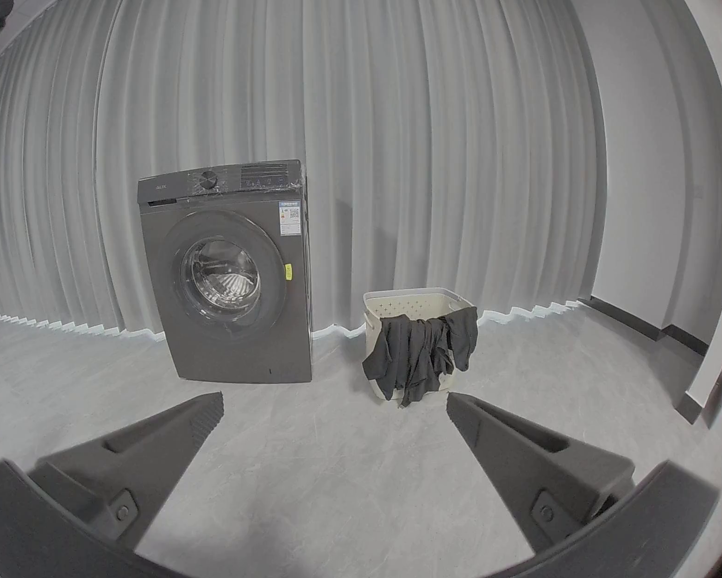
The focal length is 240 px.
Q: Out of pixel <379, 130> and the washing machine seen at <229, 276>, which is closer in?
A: washing machine seen at <229, 276>
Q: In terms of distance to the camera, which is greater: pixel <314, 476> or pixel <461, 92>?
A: pixel <461, 92>
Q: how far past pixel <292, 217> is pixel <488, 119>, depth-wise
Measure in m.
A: 0.378
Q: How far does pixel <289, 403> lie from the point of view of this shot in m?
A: 0.849
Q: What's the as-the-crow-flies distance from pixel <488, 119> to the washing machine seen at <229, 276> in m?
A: 1.561
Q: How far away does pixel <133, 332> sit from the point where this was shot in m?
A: 1.126
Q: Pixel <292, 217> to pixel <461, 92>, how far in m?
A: 1.166
